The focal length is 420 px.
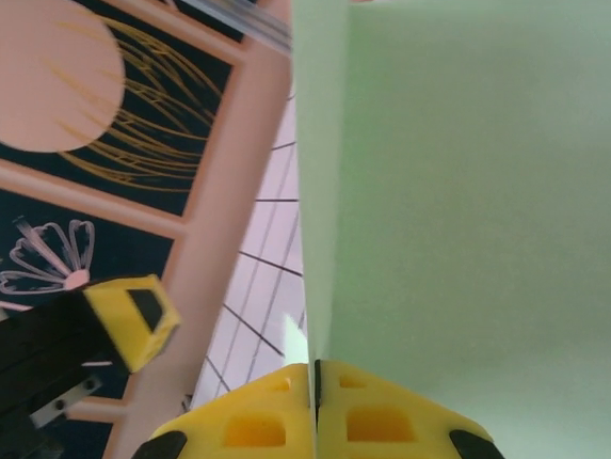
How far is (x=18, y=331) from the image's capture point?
0.234m

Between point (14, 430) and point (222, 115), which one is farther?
point (222, 115)

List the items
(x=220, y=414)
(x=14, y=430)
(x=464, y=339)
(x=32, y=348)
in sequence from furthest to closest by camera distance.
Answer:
1. (x=32, y=348)
2. (x=14, y=430)
3. (x=464, y=339)
4. (x=220, y=414)

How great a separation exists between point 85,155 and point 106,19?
23.5cm

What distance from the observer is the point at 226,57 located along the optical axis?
80.2 centimetres

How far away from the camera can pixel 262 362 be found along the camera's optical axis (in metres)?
0.558

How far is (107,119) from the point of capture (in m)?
0.727

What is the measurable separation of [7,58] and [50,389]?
2.110 ft

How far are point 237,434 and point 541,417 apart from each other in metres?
0.164

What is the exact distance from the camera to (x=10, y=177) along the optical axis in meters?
0.673

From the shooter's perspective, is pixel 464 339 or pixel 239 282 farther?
pixel 239 282

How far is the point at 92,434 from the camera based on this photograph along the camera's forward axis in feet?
2.430

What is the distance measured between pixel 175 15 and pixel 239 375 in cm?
63.4

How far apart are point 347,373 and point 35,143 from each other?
2.531 ft

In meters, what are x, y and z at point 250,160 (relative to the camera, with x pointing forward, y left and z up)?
(0.820, 0.108, 0.133)

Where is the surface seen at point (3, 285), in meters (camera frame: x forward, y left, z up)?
(0.675, 0.488, -0.091)

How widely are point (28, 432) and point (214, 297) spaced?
0.583 meters

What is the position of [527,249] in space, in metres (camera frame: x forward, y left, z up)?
(0.203, -0.108, -0.010)

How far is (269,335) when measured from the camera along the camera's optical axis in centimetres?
56.6

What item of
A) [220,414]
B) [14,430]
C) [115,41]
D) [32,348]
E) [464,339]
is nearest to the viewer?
[220,414]

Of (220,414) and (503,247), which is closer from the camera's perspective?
(220,414)

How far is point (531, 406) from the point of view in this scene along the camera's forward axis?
182mm

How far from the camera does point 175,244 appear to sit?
78.1 cm
